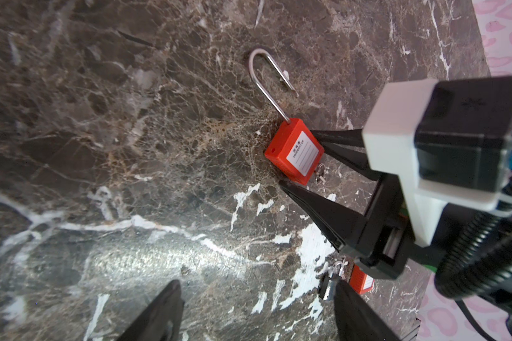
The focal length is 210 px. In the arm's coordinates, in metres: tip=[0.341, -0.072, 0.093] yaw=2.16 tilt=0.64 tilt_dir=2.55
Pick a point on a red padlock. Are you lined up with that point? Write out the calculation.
Red padlock: pixel (295, 151)
Where the gripper would land if it went straight down: (189, 218)
Offset right in the picture: about 0.087 m
Offset up in the picture: about 0.043 m
Picture right, in the arm's axes = (cos(yaw), sin(yaw)) = (cos(2.16), sin(2.16)) = (-0.556, 0.831)
Picture up, in the arm's axes = (-sin(yaw), cos(yaw)) = (-0.831, -0.556)
Move = offset right * picture right + offset up * picture up = 0.087 * (-0.556, 0.831) + 0.043 * (-0.831, -0.556) = (-0.084, 0.048) m
Target = tip + move = (0.341, -0.072) + (-0.084, 0.048) = (0.257, -0.024) m
Length of the move = sqrt((-0.084)^2 + 0.048^2) = 0.097 m
Lined up (within 0.02 m)? 0.097 >= 0.02, so no
